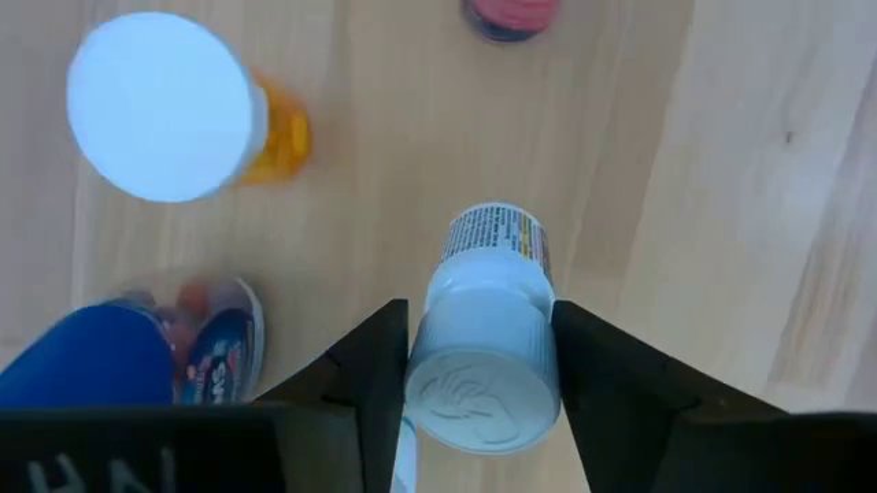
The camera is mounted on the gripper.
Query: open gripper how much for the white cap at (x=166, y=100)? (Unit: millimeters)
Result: Looks like 46 mm.
